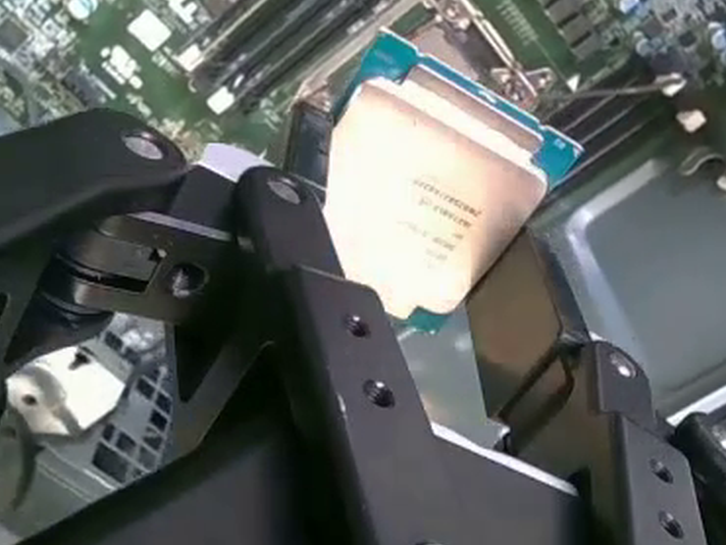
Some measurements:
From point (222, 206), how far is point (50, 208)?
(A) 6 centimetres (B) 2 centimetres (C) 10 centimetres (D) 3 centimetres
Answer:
D
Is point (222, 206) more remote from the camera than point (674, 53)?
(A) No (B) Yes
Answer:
A
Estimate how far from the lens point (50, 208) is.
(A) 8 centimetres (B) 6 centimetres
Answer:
A
